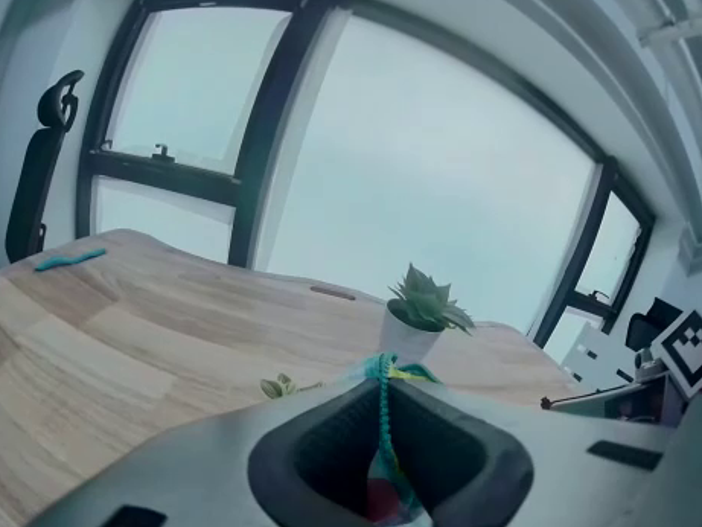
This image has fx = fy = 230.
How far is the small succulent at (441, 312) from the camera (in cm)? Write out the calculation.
Physical size ≈ 12.8 cm
Endpoints: (398, 288), (467, 326)
Size in the image = √((467 - 398)² + (326 - 288)²) = 79 px
Depth = focal length × physical size / size in the image = 230 × 12.8 / 79 = 37.3 cm
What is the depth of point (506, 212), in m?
1.00
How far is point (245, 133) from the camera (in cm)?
66.3
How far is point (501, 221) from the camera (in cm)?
101.3
